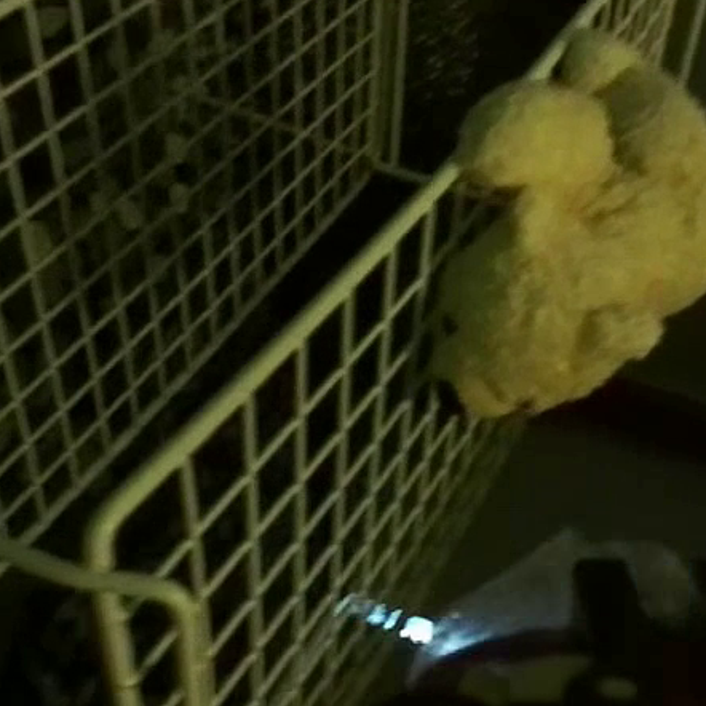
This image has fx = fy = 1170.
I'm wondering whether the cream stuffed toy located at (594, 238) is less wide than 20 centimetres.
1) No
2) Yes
2
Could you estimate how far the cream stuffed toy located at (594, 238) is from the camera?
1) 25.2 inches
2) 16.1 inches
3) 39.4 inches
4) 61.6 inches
2
